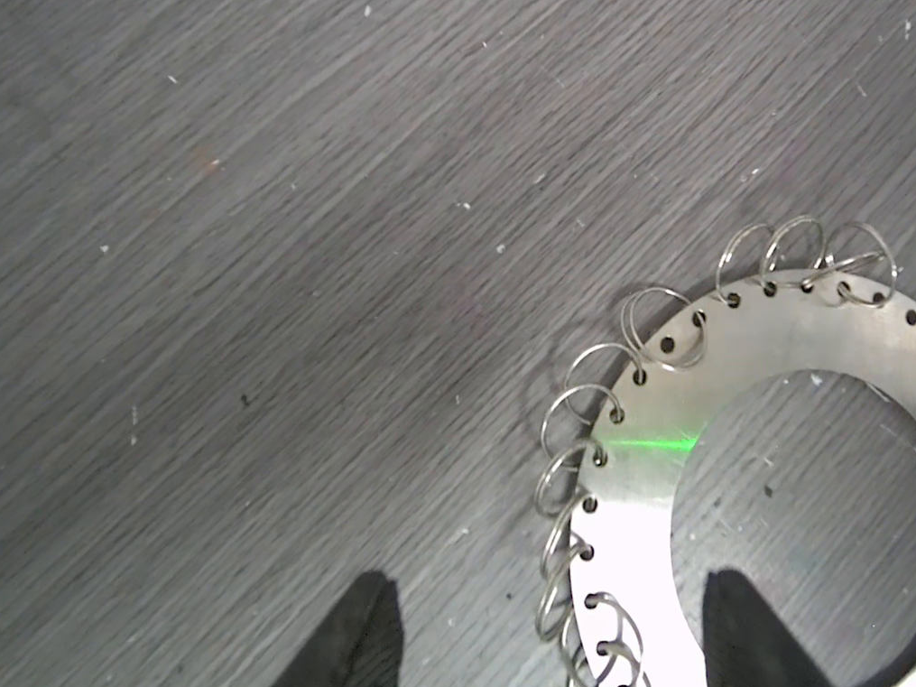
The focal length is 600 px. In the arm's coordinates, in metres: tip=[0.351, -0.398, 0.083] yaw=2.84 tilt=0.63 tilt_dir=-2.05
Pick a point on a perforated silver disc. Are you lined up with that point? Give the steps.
Perforated silver disc: pixel (790, 330)
Where the gripper would land if it went straight down: (506, 510)
Error right in the image ≈ 0.082 m
Error up in the image ≈ 0.044 m
Image right, in the arm's axes = (cos(yaw), sin(yaw)) = (cos(2.84), sin(2.84)) = (-0.955, 0.297)
Image up, in the arm's axes = (-sin(yaw), cos(yaw)) = (-0.297, -0.955)
Move = error right · image right + error up · image up = 0.082 · (-0.955, 0.297) + 0.044 · (-0.297, -0.955) = (-0.091, -0.018) m
Target = tip + move = (0.351, -0.398) + (-0.091, -0.018) = (0.260, -0.416) m
Distance to move = √((-0.091)² + (-0.018)²) = 0.093 m
Lined up (within 0.02 m)? 0.093 ≥ 0.02, so no
